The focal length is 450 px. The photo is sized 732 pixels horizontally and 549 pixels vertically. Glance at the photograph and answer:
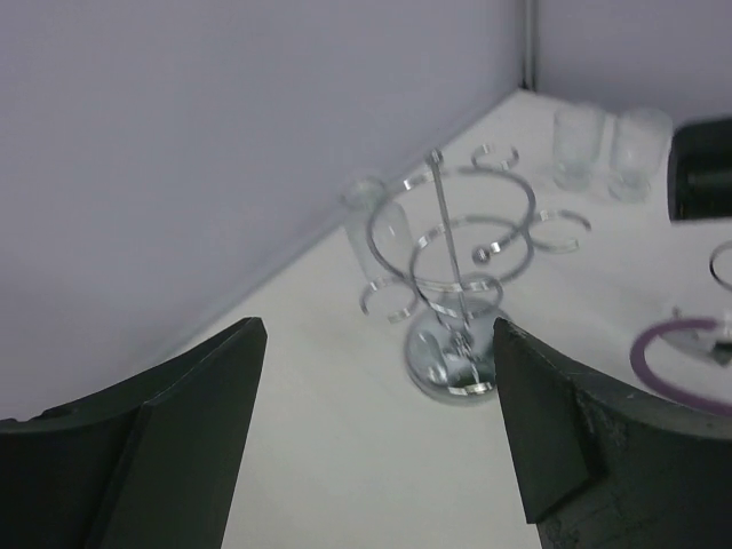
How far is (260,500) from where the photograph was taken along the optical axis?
514 millimetres

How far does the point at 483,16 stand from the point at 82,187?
28.05 inches

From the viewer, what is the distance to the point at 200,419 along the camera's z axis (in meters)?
0.10

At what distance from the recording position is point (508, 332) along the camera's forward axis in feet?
0.42

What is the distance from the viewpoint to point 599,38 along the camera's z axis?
0.78 m

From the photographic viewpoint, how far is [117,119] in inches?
20.56

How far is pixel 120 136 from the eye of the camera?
0.53m

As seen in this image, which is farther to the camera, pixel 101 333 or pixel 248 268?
pixel 248 268

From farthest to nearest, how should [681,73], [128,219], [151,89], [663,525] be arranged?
[681,73]
[128,219]
[151,89]
[663,525]

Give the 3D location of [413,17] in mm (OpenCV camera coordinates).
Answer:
(67, -414, 712)

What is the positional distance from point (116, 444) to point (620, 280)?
2.054ft

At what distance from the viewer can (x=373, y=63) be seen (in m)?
0.71

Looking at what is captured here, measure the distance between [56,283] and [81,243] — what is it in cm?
6.2

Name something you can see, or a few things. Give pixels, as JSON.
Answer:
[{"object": "wine glass", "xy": [374, 236]}, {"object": "rack", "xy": [459, 292]}]

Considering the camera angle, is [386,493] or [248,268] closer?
[386,493]

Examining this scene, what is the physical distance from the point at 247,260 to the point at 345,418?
1.068ft

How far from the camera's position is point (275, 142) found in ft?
2.19

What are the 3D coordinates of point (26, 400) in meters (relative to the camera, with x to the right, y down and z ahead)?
(-0.480, 0.175, 0.614)
